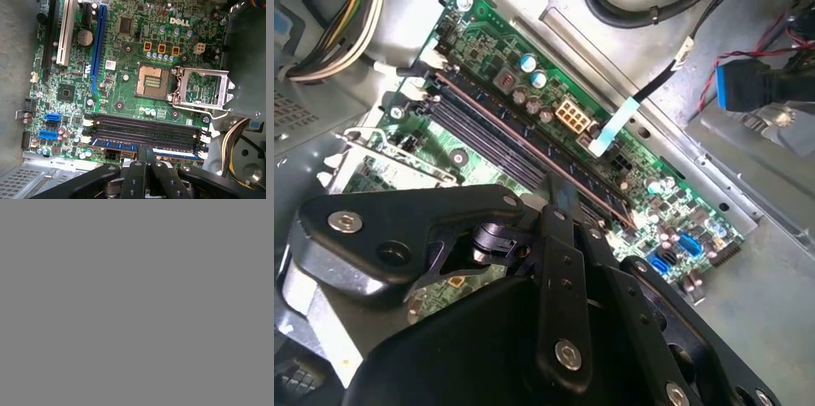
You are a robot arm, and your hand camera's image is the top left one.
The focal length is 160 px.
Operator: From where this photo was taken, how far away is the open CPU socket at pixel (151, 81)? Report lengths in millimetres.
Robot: Its depth is about 216 millimetres.
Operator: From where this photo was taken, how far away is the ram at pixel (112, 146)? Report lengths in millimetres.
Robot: Its depth is about 197 millimetres.
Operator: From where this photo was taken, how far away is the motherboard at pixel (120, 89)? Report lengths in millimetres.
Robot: Its depth is about 216 millimetres.
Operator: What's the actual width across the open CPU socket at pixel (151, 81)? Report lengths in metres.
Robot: roughly 0.040 metres
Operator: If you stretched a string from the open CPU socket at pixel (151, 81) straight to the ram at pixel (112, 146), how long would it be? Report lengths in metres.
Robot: Looks like 0.096 metres.
